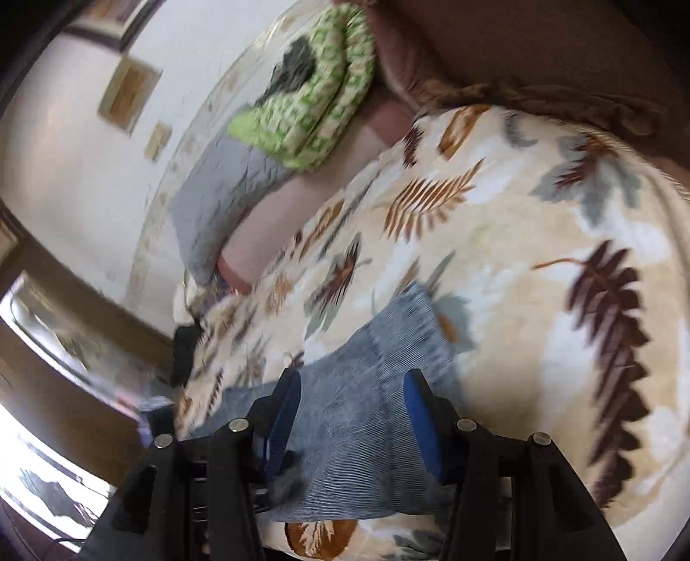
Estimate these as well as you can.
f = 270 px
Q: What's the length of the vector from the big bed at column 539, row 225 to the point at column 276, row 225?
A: 70.1cm
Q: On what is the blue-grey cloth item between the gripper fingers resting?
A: On the leaf-patterned bed covering
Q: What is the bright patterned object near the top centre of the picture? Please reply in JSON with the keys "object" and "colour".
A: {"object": "folded patterned fabric", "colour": "green and white"}
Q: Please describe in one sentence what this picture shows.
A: A tilted view of a room shows a black gripper in front of a blue-grey cloth item lying on a cream bed covering with a leaf pattern, with further folded fabrics and a white wall behind.
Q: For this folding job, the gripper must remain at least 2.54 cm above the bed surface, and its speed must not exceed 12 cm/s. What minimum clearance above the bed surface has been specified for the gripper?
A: 2.54 cm
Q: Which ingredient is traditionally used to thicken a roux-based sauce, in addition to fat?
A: Flour
